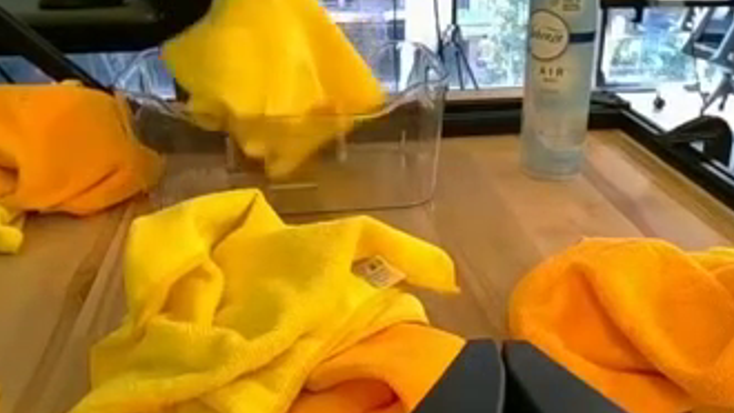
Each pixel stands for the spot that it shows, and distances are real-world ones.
Prompt: Tell me how far it is between the spot at (619, 371) and the spot at (419, 349).
Response: 10.5 cm.

Prompt: Which of the two, the spot at (623, 256) or the spot at (425, 234), is further from the camera?
Response: The spot at (425, 234).

Prompt: Between the spot at (465, 403) and the spot at (697, 5), how far is it?
Response: 268.8 cm.

